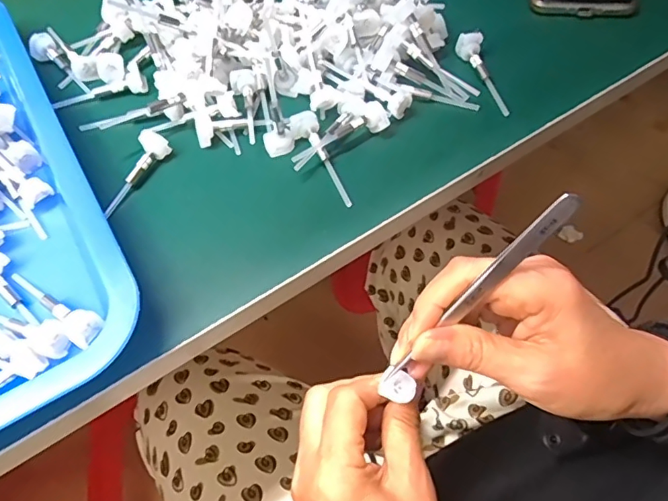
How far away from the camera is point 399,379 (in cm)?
27.3

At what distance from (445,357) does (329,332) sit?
0.803 meters

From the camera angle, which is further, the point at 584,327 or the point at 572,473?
the point at 572,473

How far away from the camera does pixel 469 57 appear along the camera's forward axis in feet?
1.153

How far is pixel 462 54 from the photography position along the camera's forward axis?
0.354 meters

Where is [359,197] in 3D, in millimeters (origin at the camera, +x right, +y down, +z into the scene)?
(15, -32, 299)

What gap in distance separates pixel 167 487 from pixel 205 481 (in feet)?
0.156

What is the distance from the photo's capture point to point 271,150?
1.044ft

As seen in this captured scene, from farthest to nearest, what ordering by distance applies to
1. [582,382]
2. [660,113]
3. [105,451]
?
[660,113] → [105,451] → [582,382]

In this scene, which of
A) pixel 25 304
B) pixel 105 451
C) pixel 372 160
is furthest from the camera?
pixel 105 451

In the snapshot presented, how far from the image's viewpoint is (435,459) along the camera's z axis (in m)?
0.444

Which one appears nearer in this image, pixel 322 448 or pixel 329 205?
pixel 322 448

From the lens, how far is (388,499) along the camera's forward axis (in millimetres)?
232

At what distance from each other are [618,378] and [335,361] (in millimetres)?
831

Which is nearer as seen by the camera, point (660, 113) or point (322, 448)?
point (322, 448)

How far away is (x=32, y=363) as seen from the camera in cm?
23.8

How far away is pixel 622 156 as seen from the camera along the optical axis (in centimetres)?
122.8

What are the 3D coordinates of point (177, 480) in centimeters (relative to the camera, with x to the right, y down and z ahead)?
(-14.0, 20.7, 44.9)

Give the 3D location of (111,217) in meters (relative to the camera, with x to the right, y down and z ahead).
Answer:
(-0.132, -0.020, 0.296)

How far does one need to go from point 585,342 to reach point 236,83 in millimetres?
261

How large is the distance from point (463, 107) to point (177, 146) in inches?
7.50

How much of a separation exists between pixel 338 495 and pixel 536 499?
0.166 m

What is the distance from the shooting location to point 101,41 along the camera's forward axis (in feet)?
1.205
